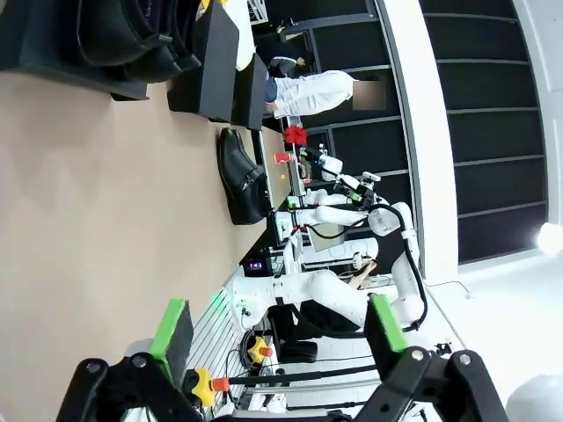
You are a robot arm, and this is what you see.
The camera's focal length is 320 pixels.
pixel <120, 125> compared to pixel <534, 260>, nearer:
Pixel <120, 125>
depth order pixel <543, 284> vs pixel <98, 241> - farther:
Pixel <543, 284>
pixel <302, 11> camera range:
4.38 m
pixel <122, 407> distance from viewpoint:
0.09 m
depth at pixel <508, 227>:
4.32 m
